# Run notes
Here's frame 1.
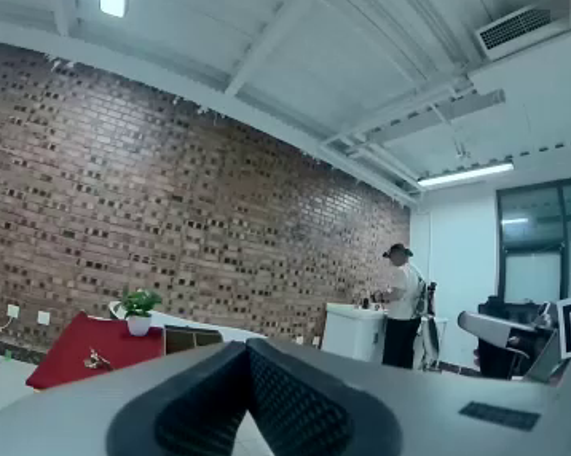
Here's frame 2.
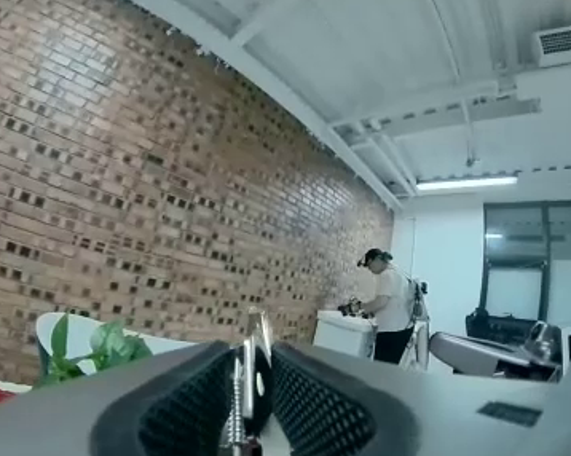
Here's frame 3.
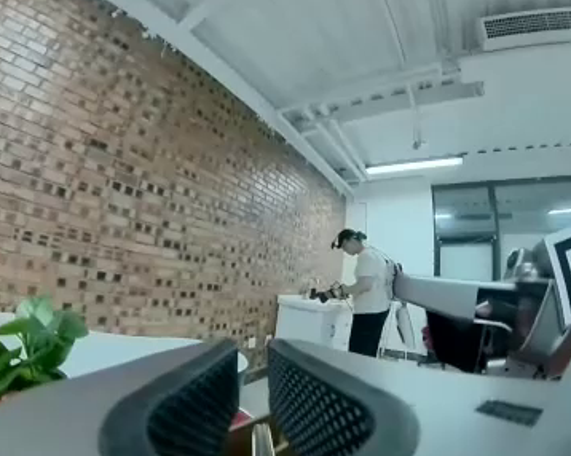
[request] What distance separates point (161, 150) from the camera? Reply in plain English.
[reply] The distance between the lens and point (161, 150) is 5.6 feet.
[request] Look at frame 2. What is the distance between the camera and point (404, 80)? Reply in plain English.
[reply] The distance from the camera to point (404, 80) is 8.2 feet.
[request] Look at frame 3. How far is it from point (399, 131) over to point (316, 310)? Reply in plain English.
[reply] Between point (399, 131) and point (316, 310), the distance is 10.6 feet.
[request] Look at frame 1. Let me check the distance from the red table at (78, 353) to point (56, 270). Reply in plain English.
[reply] The distance from the red table at (78, 353) to point (56, 270) is 5.5 feet.
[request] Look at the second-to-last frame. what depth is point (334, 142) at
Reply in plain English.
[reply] The distance from the camera to point (334, 142) is 10.8 feet.
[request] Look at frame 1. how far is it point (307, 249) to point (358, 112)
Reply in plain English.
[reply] In the real scene, point (307, 249) and point (358, 112) are separated by 7.0 feet, point to point.
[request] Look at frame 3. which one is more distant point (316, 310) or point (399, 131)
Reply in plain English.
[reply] Measured from the camera, the farther of point (316, 310) and point (399, 131) is point (399, 131).
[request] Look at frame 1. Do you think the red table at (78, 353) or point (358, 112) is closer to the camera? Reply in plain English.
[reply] Of the red table at (78, 353) and point (358, 112), the shallower in depth is the red table at (78, 353).
